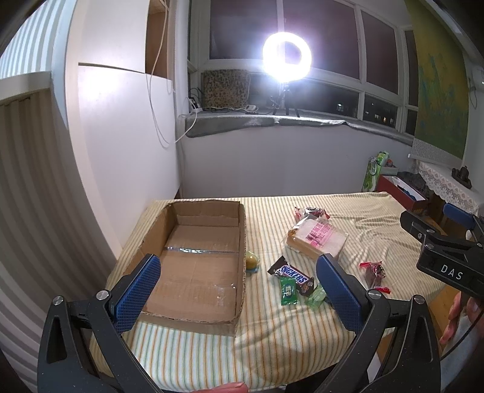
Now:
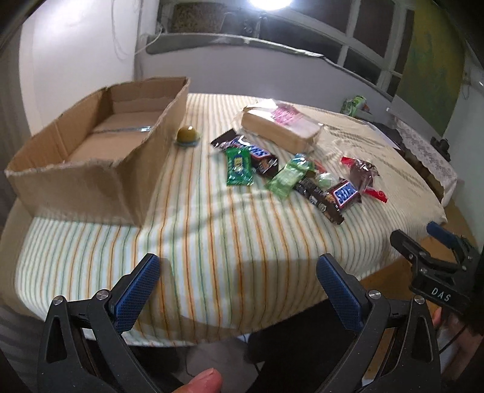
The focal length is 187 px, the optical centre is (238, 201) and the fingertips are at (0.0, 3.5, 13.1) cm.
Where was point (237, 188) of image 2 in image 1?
[287, 306]
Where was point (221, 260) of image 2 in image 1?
[280, 350]
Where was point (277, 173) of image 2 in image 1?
[313, 292]
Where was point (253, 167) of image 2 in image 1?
[297, 289]
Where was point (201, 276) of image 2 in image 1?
[270, 358]
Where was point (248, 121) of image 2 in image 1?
[292, 242]
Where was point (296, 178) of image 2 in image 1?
[324, 295]
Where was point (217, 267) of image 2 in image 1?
[278, 354]
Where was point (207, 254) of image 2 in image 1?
[273, 348]
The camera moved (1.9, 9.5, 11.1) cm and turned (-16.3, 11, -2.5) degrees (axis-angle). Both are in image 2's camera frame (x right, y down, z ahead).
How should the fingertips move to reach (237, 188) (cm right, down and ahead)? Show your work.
Same point in image 1: (287, 306)
Lens distortion: too large to triangulate
Depth ≈ 17.1 cm
Right of the camera = (x - centre x) * depth / focal length = (237 - 238) * 17.1 / 187 = -0.1 cm
Down from the camera = (y - centre y) * depth / focal length = (188 - 201) * 17.1 / 187 = -1.2 cm
From the fingertips = (right, down, depth) - fingertips = (-0.1, -1.2, 17.1) - (0.0, 3.5, 13.1) = (-0.1, -4.7, 4.0) cm
Between the fingers? no
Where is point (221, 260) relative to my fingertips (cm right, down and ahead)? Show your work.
Same point in image 1: (280, 350)
Lens distortion: too large to triangulate
Depth ≈ 12.1 cm
Right of the camera ≈ -1.1 cm
Down from the camera ≈ 4.0 cm
From the fingertips = (right, down, depth) - fingertips = (-1.1, 4.0, 12.1) - (0.0, 3.5, 13.1) = (-1.1, 0.5, -1.0) cm
Between the fingers? yes
